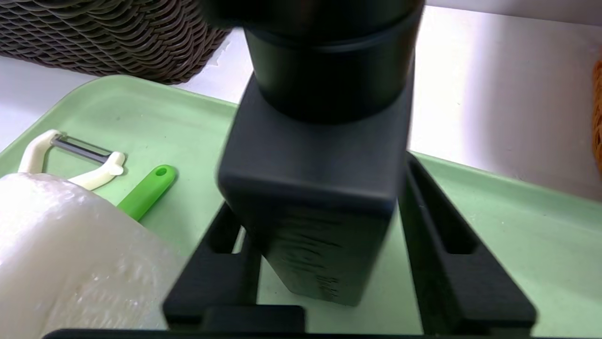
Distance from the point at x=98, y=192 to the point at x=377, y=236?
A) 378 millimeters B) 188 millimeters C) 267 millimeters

B

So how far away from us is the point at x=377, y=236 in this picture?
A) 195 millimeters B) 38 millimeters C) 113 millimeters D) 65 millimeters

D

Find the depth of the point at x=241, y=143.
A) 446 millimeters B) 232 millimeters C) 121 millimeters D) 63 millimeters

D

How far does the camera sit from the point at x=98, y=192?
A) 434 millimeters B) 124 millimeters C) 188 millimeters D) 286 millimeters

C

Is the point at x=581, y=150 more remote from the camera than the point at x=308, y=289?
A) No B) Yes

B

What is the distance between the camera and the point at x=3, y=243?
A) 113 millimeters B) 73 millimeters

B

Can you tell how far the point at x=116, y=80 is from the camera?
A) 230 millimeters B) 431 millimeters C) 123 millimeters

A

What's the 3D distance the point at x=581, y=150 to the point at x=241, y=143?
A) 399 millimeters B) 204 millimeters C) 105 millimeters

B

